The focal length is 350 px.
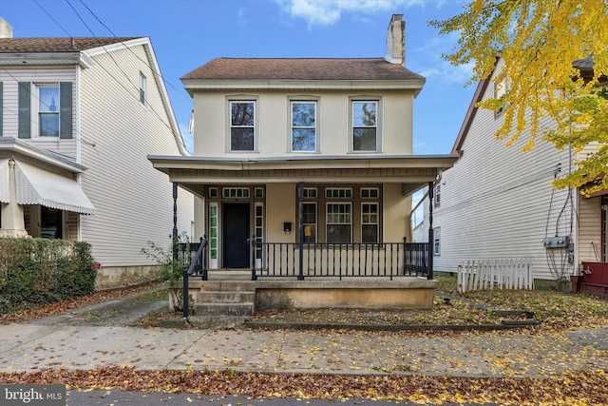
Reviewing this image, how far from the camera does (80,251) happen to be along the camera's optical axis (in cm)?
1021

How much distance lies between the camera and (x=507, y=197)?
1405 cm

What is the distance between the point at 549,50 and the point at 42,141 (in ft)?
42.4

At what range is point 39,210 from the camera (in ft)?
35.1

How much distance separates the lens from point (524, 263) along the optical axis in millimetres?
11211

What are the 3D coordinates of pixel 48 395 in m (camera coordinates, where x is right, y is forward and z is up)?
(-2.86, 3.96, -2.15)

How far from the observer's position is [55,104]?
438 inches

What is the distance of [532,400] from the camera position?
3.89 meters

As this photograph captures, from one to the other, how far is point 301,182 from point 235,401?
5381 millimetres

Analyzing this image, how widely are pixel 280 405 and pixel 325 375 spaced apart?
3.05 ft

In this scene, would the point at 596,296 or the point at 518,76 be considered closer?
the point at 518,76

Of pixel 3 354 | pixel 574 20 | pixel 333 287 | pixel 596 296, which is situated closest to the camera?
pixel 574 20

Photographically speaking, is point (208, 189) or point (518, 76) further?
point (208, 189)

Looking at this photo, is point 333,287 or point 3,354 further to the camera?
point 333,287

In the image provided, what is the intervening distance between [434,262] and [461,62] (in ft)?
57.9

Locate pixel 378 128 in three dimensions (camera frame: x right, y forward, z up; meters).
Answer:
(2.26, 10.69, 2.24)

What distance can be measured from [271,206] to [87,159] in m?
6.34

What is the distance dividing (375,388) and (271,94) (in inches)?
341

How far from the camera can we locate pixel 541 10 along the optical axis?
4.39m

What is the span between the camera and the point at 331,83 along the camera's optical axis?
10539 millimetres

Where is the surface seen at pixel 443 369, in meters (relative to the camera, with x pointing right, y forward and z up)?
(1.85, 4.69, -2.21)

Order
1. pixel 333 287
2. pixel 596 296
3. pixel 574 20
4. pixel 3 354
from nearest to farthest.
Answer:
1. pixel 574 20
2. pixel 3 354
3. pixel 333 287
4. pixel 596 296

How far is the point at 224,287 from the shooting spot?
783 centimetres
